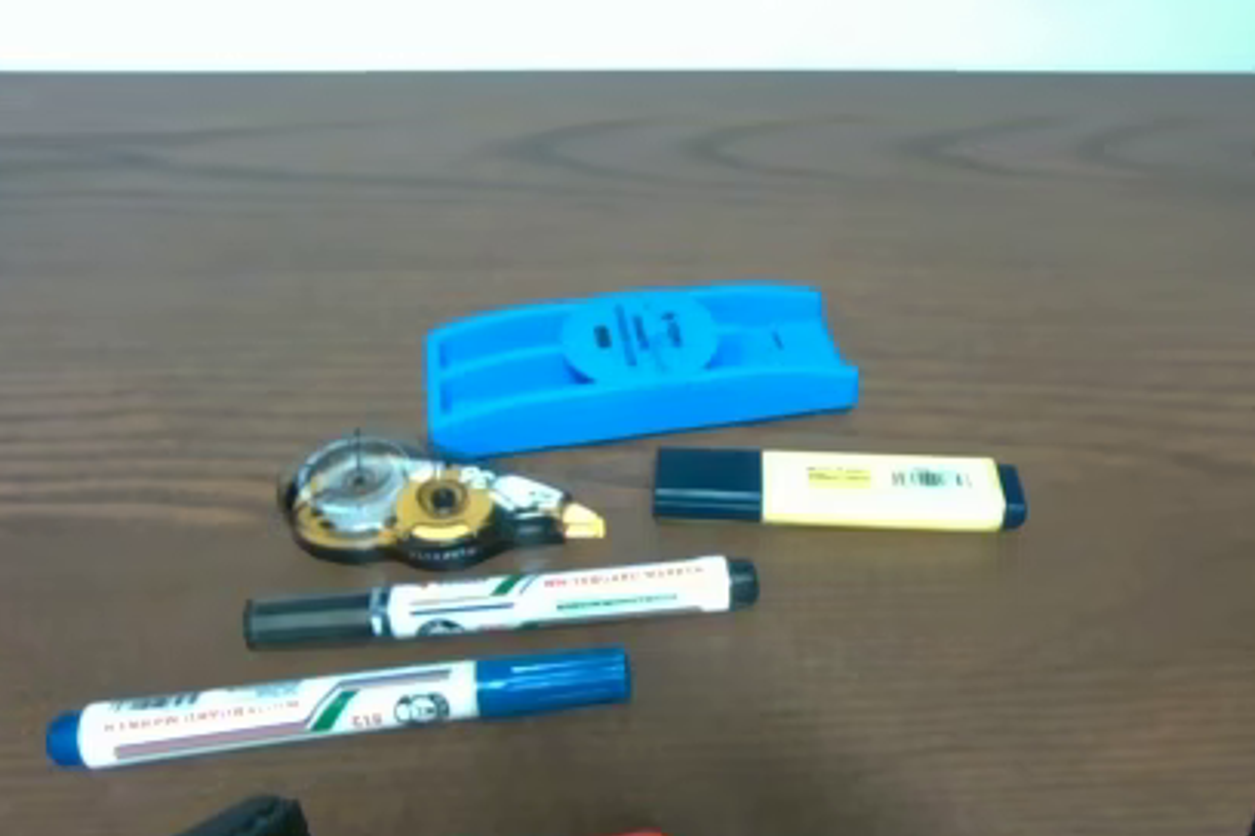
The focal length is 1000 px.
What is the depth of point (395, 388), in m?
0.36
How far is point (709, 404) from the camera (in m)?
0.34
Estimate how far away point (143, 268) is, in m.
0.40
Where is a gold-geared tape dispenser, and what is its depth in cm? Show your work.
Location: (379, 502)
Endpoints: (281, 491), (602, 520)
Apparent size = √((602 - 281)² + (520 - 491)²) = 322 px
Physical size ≈ 10.0 cm
Depth = focal length · physical size / apparent size = 1000 · 10.0 / 322 = 31.1 cm
